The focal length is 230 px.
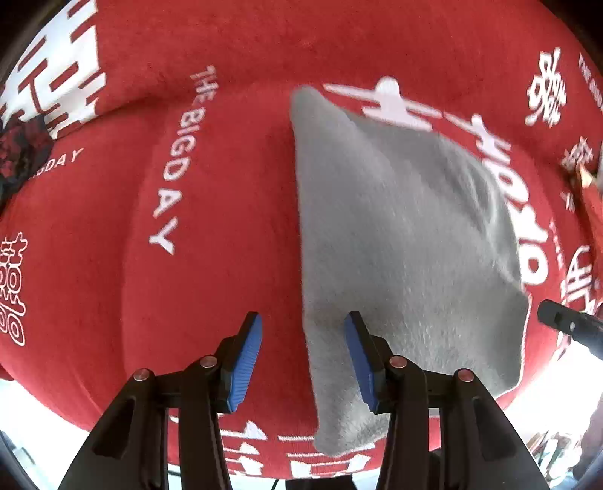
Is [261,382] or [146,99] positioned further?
[146,99]

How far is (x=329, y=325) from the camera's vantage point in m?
0.135

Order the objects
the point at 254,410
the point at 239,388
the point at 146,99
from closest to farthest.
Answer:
the point at 239,388 < the point at 254,410 < the point at 146,99

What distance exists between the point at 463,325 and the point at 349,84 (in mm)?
319

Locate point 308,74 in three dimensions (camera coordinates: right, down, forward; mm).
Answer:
(8, -244, 244)

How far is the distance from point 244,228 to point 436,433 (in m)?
0.290

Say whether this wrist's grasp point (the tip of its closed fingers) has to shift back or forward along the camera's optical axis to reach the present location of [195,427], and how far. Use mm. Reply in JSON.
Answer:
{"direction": "back", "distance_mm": 87}

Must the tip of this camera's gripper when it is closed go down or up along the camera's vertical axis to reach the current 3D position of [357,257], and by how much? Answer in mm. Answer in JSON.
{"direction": "up", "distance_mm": 34}

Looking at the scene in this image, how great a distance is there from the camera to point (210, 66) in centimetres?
19.8

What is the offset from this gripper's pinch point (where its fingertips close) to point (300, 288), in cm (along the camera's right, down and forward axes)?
(-0.1, -1.0, 4.9)

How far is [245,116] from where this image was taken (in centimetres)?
22.9

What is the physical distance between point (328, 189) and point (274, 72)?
0.738 feet

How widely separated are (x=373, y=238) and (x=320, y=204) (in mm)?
40

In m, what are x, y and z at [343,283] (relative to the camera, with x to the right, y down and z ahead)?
(0.024, 0.016, 0.137)

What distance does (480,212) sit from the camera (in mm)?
161

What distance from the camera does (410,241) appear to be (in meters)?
0.139

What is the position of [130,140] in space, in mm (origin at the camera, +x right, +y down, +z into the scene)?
(-231, -156, 222)

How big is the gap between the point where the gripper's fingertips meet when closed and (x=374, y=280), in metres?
0.047

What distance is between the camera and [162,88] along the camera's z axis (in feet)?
0.676

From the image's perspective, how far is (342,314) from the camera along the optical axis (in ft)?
0.440

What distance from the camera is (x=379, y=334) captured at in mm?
127

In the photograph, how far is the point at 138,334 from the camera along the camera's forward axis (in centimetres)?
17.3

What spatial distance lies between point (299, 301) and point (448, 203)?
0.142 metres

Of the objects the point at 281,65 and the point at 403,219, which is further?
the point at 281,65

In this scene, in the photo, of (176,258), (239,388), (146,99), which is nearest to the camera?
(239,388)

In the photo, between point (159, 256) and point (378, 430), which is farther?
point (159, 256)

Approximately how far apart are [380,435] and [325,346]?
3.44 inches
